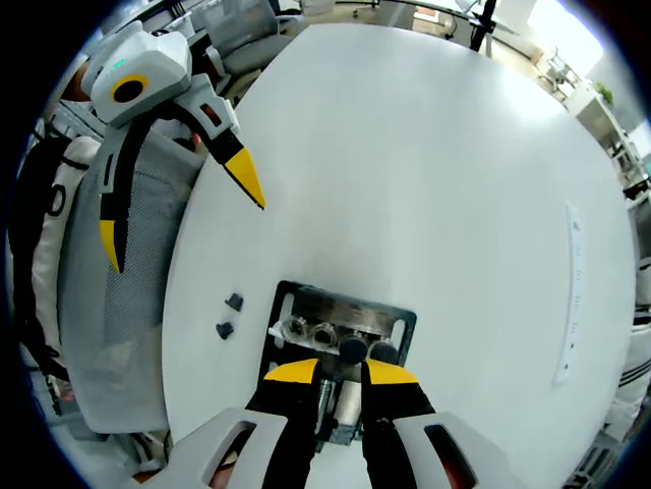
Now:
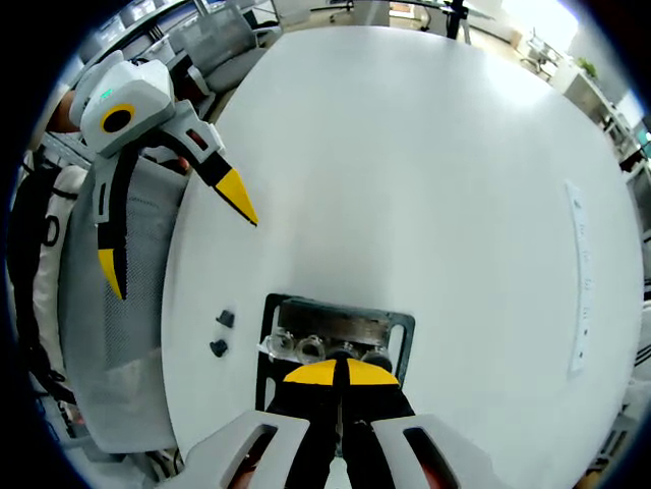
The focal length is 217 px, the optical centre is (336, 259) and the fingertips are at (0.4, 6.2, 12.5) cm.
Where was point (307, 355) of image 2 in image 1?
[319, 341]
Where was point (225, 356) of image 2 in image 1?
[230, 338]
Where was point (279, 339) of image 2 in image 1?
[291, 324]
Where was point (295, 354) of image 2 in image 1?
[307, 339]
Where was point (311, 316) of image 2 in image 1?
[323, 304]
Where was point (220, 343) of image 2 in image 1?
[226, 326]
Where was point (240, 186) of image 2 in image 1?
[251, 167]
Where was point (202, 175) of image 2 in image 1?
[213, 152]
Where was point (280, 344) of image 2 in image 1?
[291, 330]
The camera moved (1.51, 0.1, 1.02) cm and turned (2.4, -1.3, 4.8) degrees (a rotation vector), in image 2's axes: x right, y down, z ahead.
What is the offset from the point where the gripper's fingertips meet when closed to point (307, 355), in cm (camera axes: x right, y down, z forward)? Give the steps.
Match in image 1: (319, 341)
Lens distortion: small
With the camera's turn undone = (319, 341) rotated by (-2.4, 1.3, -4.8) degrees = (331, 352)
Shift in x = 331 - 307 = 24 px
Pixels from centre = 331 - 336 = -5 px
Depth = (focal length * move right - pixels from centre * move ahead) / shift = (217 * 1.51 - (-5) * 1.02) / 24 = (327.67 - (-5.1)) / 24 = 332.77 / 24 = 13.9 cm
Right of the camera: about -2.0 cm
Down from the camera: about 6.6 cm
From the fingertips = (right, down, depth) - fingertips = (-2.0, 6.6, 13.9) - (0.4, 6.2, 12.5) = (-2.4, 0.4, 1.4) cm
Would closing now pinch that exact spot? maybe
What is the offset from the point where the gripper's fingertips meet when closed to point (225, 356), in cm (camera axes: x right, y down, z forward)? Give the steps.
Match in image 1: (230, 338)
Lens distortion: too large to triangulate
Estimated depth: about 19.5 cm
Right of the camera: about -11.9 cm
Down from the camera: about 10.3 cm
From the fingertips = (right, down, depth) - fingertips = (-11.9, 10.3, 19.5) - (0.4, 6.2, 12.5) = (-12.3, 4.1, 7.0) cm
Would closing now pinch that exact spot? no
